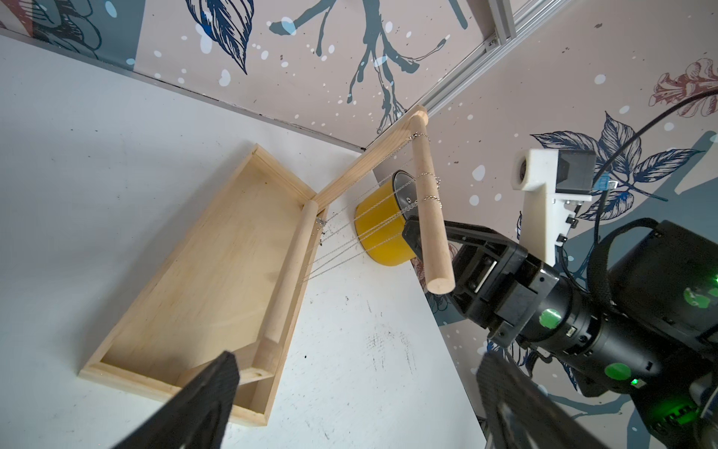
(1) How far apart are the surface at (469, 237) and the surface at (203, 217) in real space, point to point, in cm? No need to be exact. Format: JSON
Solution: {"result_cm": 28}
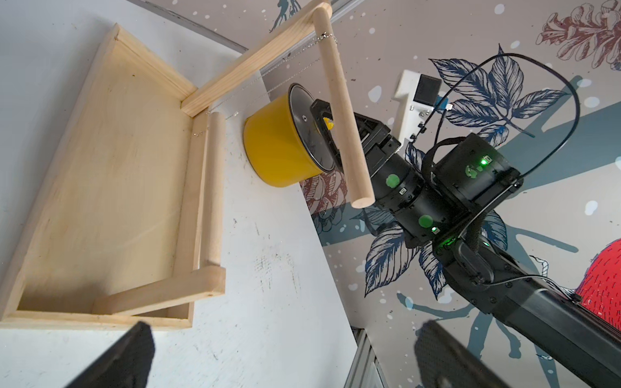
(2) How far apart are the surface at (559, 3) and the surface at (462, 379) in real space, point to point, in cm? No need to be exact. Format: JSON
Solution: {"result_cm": 66}
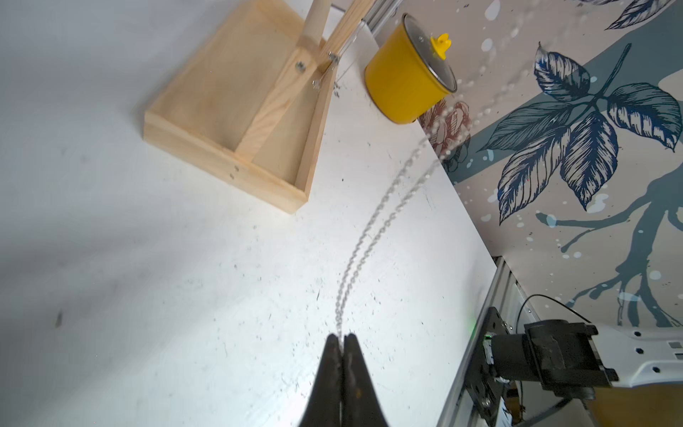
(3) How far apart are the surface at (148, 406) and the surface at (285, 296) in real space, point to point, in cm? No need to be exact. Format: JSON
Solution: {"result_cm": 12}
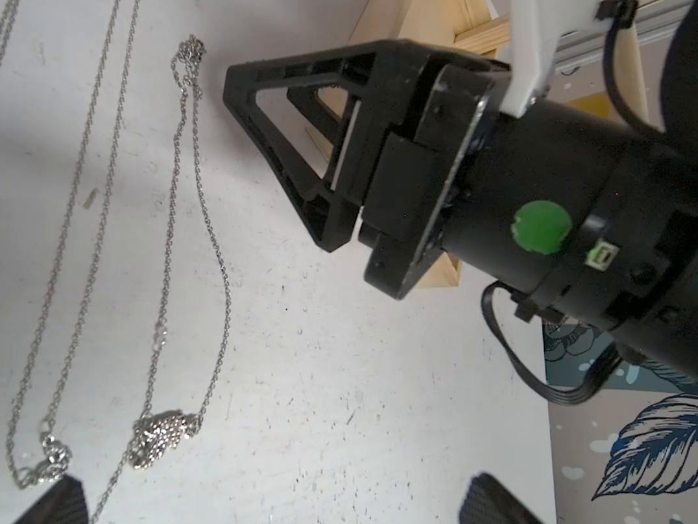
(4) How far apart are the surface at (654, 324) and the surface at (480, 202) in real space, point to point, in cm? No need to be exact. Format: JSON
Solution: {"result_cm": 5}
